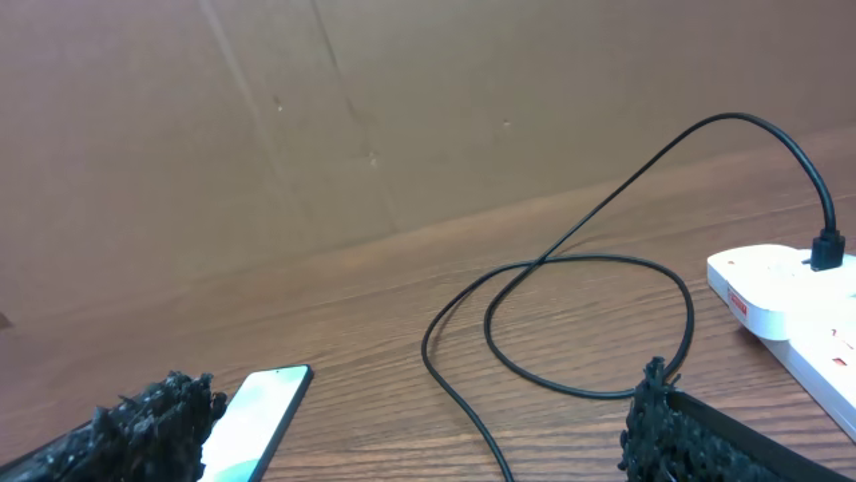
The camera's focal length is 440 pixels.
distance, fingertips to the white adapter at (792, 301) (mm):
266
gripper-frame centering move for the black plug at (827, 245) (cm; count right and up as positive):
(23.4, -3.7)
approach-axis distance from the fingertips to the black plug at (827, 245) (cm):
15.7
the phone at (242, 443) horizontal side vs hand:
left
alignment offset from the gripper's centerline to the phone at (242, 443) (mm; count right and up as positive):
(-150, -229)
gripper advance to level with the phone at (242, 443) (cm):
18.0
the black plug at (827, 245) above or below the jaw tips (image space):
above
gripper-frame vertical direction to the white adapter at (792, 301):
down
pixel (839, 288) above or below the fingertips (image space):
above
